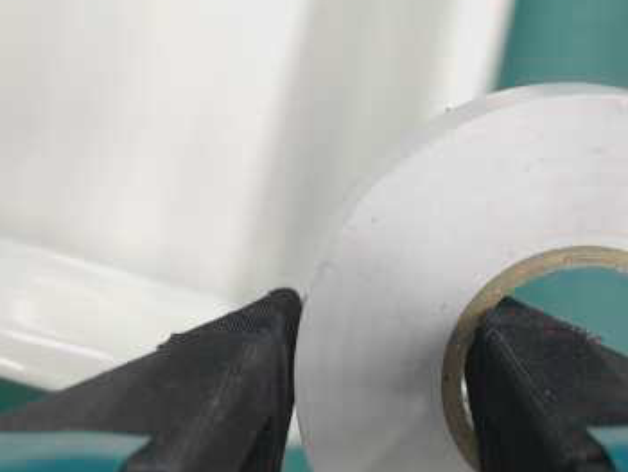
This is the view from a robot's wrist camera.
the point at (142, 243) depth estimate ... 253 millimetres
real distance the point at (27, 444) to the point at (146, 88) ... 181 millimetres
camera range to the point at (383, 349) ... 130 millimetres
